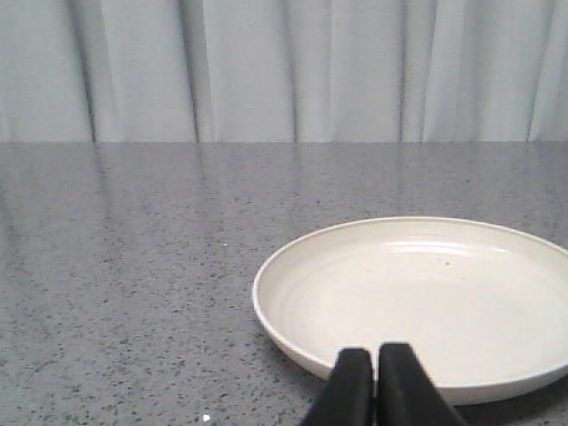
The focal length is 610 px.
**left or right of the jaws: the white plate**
right

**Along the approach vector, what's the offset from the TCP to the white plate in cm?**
21.7

